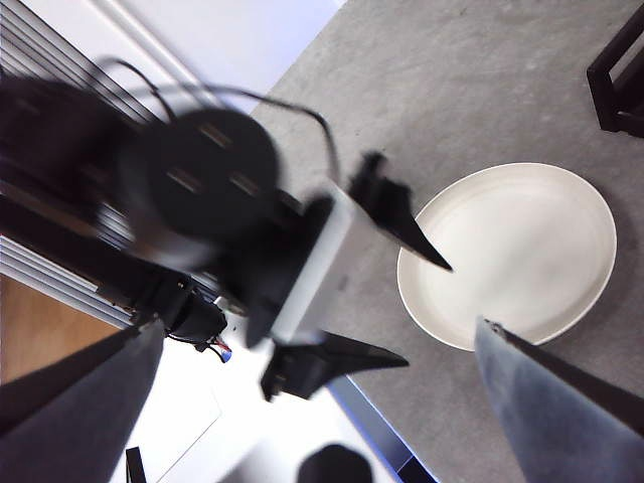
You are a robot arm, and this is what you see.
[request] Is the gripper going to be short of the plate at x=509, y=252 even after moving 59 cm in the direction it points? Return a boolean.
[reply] false
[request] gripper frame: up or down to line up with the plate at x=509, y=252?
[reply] down
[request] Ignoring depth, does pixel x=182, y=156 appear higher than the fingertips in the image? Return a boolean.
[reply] true
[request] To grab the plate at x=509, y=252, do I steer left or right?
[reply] right
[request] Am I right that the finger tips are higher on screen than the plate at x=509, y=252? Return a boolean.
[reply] false
